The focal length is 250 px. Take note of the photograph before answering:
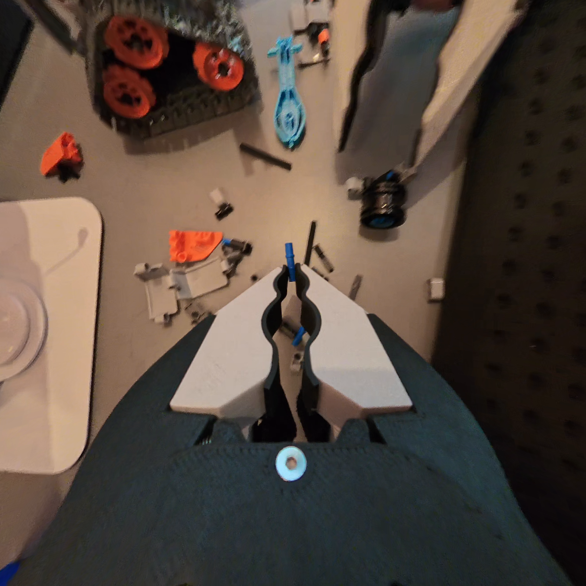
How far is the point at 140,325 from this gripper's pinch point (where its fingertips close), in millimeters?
142

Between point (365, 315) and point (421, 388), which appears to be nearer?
point (421, 388)

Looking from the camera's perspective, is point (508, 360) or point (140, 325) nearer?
point (508, 360)

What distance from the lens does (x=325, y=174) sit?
196 mm

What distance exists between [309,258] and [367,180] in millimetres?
68

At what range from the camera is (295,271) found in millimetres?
134

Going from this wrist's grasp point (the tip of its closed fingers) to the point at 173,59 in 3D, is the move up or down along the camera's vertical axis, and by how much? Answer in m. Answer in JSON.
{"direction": "up", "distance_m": 0.187}

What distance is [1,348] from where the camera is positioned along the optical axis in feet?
0.664

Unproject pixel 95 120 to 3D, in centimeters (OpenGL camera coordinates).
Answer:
(-18.1, 15.9, -22.6)

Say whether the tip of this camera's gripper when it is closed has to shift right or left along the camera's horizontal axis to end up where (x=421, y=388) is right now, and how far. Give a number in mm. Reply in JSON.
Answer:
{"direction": "right", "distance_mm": 35}

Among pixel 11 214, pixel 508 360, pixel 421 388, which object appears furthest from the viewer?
pixel 11 214

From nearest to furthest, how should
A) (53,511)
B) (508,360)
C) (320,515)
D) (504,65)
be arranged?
(320,515) → (508,360) → (504,65) → (53,511)

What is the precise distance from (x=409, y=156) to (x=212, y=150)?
0.527ft

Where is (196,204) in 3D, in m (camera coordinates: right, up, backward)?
(-0.081, 0.074, -0.207)

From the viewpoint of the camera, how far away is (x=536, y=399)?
0.146 metres

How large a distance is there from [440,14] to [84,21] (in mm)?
258

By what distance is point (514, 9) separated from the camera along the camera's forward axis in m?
0.102

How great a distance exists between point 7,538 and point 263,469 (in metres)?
0.314

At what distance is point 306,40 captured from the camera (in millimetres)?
205

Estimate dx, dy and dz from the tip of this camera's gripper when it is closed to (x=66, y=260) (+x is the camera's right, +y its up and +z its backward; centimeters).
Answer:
(-19.5, 1.3, -6.1)

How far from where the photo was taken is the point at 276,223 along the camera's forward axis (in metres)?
0.197

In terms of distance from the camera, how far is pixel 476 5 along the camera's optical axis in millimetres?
106

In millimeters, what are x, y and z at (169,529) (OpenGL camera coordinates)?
(-21, -39, -41)

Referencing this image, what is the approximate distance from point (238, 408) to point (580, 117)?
0.262 metres

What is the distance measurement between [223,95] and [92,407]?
280 millimetres

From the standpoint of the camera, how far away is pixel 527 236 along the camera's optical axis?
0.155m

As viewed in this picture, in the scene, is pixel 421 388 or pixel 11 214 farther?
pixel 11 214
